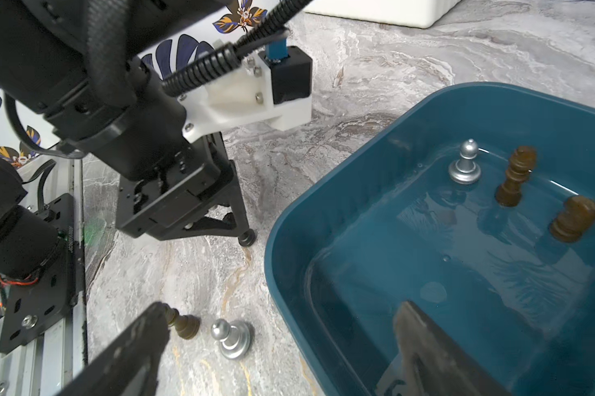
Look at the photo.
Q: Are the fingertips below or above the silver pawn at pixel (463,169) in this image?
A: Below
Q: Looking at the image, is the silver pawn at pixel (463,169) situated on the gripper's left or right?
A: Right
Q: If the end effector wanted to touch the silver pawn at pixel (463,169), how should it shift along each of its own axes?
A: Right by 15.9 centimetres; down by 2.7 centimetres; forward by 15.4 centimetres
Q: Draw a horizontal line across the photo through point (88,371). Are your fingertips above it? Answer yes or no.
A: Yes
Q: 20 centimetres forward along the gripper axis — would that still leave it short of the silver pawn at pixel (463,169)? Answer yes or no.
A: No
